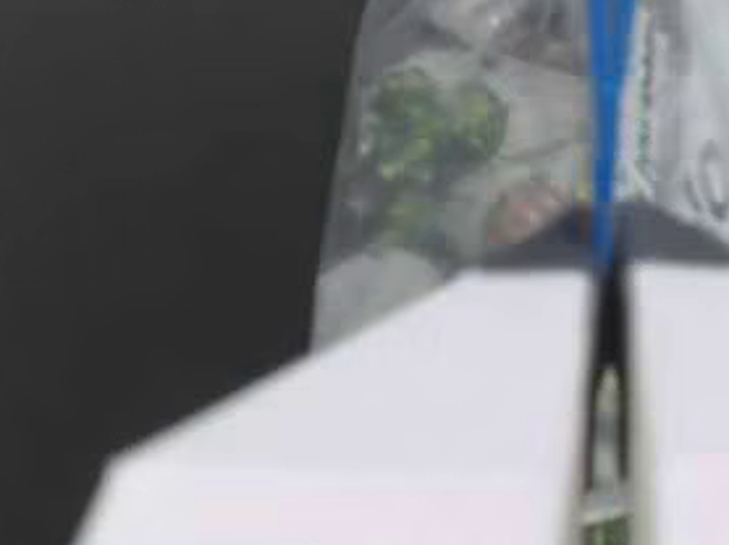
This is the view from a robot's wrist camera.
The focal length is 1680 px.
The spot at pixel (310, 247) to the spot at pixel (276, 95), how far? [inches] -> 1.5 in
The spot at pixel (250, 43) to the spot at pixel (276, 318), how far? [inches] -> 2.6 in
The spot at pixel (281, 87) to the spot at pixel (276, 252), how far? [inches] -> 1.6 in
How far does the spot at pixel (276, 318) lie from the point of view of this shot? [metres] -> 0.311 m
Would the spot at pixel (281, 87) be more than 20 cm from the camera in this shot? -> yes
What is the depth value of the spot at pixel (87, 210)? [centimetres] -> 32.5 cm
